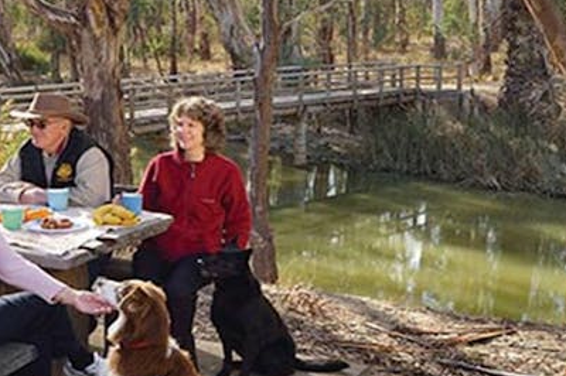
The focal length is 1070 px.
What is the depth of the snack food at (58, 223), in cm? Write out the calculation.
Endpoints: (39, 222), (73, 223)
True size ≈ 13.5 cm
Size in pixels = sqrt((73 - 39)^2 + (223 - 222)^2) = 34 px
Distance from the camera = focal length * true size / size in pixels = 1070 * 13.5 / 34 = 424.9 cm
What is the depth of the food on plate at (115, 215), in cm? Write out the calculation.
Endpoints: (92, 217), (137, 217)
True size ≈ 18.0 cm
Size in pixels = 137 - 92 = 45 px
Distance from the camera = focal length * true size / size in pixels = 1070 * 18.0 / 45 = 428.0 cm
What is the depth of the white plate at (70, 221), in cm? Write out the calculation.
Endpoints: (23, 226), (95, 226)
True size ≈ 28.7 cm
Size in pixels = 95 - 23 = 72 px
Distance from the camera = focal length * true size / size in pixels = 1070 * 28.7 / 72 = 426.5 cm
